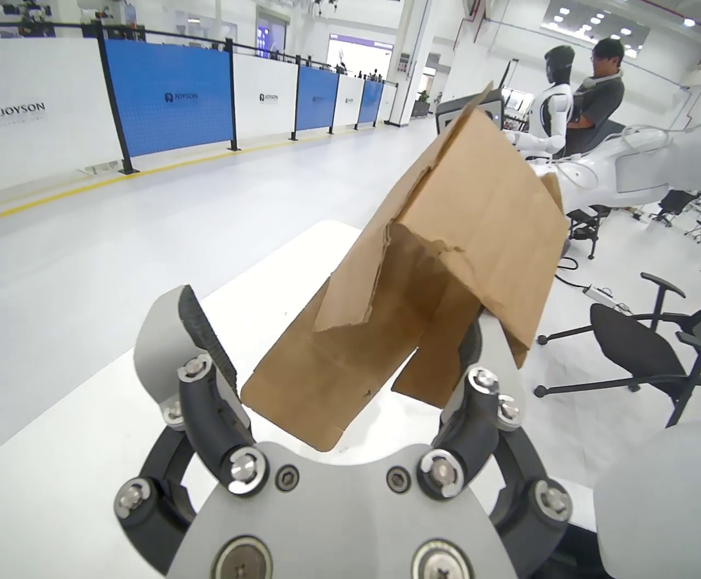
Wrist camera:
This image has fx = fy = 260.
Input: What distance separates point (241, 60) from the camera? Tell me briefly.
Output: Somewhere near 291.8 cm.
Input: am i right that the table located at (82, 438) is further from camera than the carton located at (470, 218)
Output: yes
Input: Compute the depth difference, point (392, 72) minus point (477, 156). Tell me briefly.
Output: 522.7 cm, approximately.
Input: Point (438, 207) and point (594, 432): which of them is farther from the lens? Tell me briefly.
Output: I think point (594, 432).
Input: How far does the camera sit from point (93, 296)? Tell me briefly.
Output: Depth: 129.9 cm.
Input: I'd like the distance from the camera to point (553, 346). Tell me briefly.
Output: It's roughly 162.8 cm from the lens.
